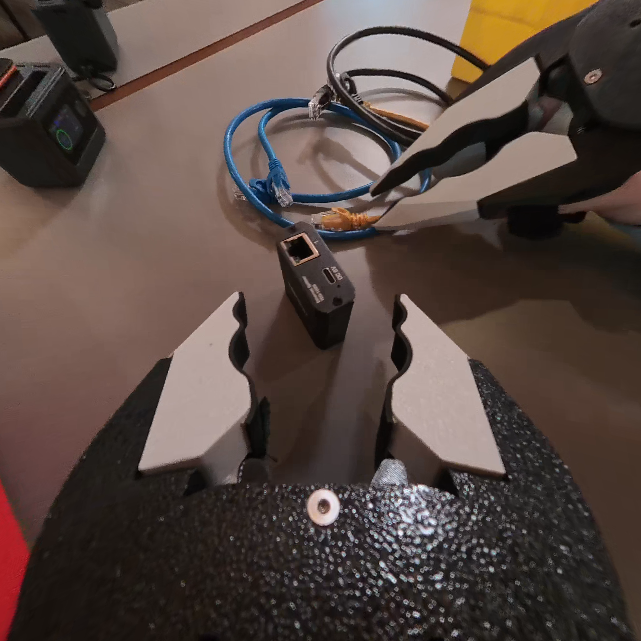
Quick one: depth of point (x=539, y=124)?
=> I'd estimate 6.1 inches.
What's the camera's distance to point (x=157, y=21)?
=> Point (x=157, y=21) sits about 13.1 inches away.
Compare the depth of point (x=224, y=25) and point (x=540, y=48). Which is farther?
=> Point (x=224, y=25) is the more distant one.
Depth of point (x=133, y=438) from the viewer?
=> Depth: 2.5 inches.
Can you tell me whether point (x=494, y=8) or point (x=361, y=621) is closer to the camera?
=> Pretty sure it's point (x=361, y=621).
